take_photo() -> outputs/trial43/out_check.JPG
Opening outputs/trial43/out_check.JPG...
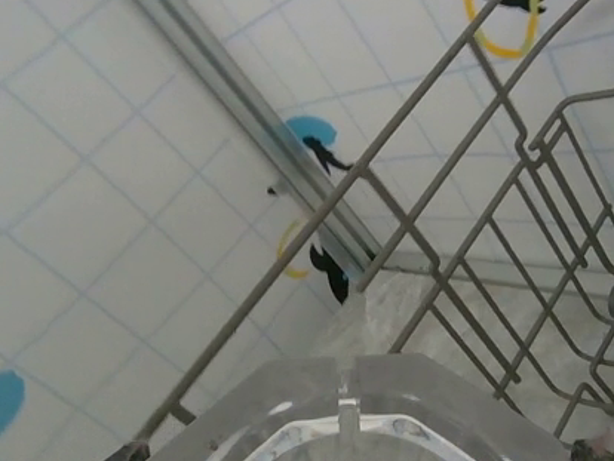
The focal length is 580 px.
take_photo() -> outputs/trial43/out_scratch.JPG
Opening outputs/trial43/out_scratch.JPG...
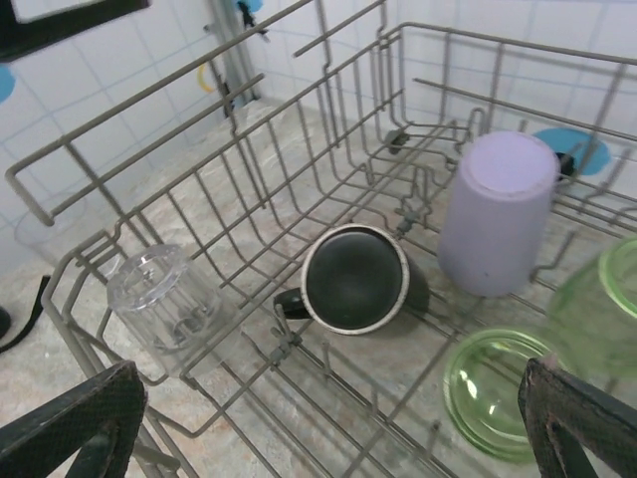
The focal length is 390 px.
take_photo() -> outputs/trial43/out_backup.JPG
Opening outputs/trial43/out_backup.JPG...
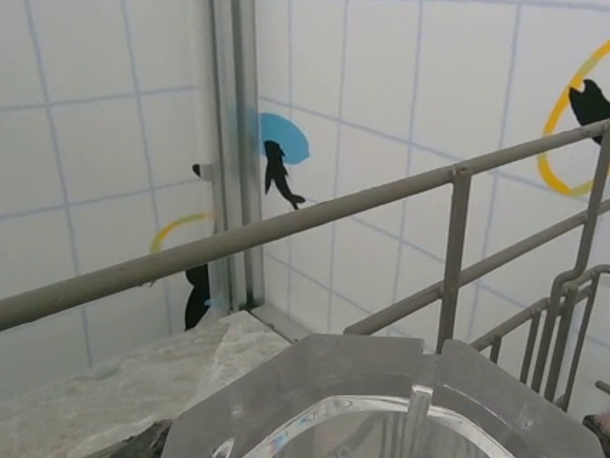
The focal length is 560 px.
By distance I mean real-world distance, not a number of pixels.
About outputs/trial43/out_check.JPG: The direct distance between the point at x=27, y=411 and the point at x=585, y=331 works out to 18.8 inches.
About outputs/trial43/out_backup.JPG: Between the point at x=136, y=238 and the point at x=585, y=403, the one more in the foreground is the point at x=585, y=403.
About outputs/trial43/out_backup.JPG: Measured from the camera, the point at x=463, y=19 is 13.0 inches away.
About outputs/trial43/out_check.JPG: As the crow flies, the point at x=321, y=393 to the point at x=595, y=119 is 13.4 inches.
